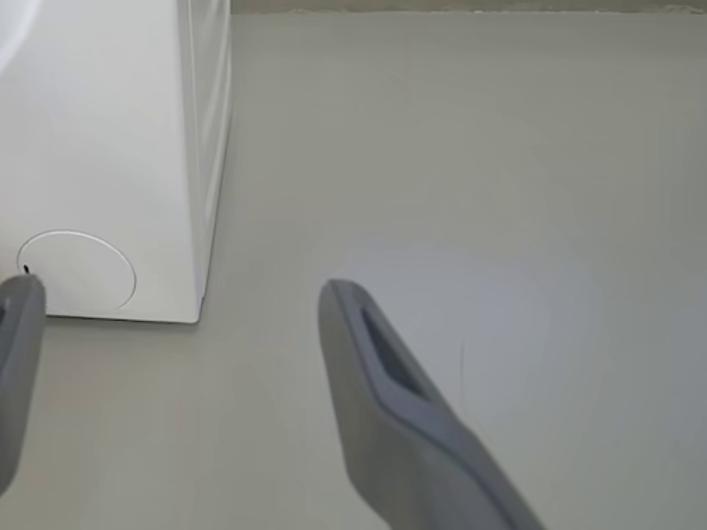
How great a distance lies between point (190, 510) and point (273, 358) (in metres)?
0.154

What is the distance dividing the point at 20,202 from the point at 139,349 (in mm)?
176

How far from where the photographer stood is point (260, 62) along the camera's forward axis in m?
1.035

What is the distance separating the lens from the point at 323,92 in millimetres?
975

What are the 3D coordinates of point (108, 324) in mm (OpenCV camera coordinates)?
(-224, 59, 632)

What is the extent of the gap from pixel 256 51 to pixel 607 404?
69.9 centimetres

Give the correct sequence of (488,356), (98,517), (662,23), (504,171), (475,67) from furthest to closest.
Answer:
(662,23)
(475,67)
(504,171)
(488,356)
(98,517)

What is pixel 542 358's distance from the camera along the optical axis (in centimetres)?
65.8

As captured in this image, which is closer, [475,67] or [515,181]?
[515,181]

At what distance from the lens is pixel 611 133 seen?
3.075ft

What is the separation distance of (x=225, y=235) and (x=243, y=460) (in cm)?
26.2

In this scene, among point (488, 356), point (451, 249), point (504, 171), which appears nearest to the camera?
point (488, 356)

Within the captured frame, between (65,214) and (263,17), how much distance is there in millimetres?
755

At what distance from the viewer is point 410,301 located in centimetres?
69.0

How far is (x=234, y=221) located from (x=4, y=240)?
0.270 m

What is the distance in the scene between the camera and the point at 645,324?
2.293ft

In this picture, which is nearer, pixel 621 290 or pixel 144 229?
pixel 144 229

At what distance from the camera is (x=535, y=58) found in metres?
1.083

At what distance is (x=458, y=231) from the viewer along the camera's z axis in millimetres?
776

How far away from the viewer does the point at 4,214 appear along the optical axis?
1.690 feet

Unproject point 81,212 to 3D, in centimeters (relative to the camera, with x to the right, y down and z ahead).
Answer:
(-20.9, -3.8, 51.9)

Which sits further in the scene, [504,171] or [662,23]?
[662,23]

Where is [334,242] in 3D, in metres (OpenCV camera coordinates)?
(-0.021, -0.023, 0.745)
